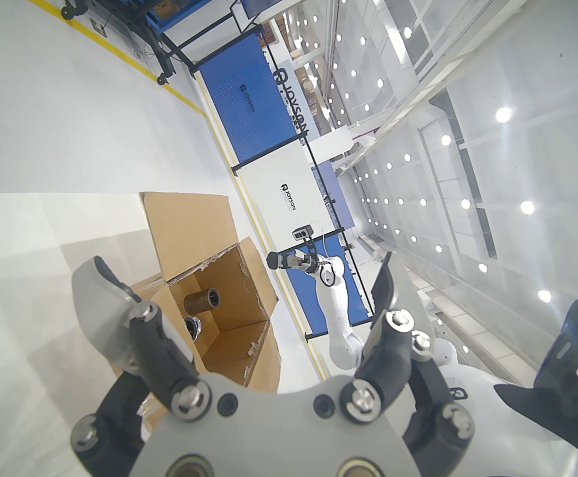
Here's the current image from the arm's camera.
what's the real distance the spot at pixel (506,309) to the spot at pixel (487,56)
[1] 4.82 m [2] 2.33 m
1

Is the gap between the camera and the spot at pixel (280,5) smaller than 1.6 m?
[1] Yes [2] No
2

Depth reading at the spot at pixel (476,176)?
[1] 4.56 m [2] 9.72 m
1

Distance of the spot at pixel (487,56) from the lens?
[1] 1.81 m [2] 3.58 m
2

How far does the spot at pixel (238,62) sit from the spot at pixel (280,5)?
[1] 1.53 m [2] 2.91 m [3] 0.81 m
3

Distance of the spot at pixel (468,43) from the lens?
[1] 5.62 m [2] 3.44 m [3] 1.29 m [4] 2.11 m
2

